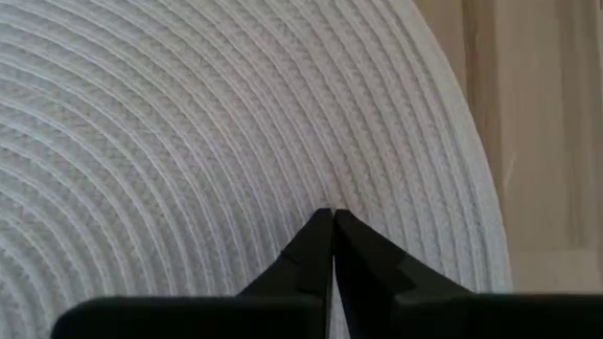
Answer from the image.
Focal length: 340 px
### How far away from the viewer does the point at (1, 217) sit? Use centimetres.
roughly 8.6 cm

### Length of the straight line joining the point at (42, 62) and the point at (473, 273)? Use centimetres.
roughly 13.9 cm

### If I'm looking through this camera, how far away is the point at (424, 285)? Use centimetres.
roughly 6.1 cm

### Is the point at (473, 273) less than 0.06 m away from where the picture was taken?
no

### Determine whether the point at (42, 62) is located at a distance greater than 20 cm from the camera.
no

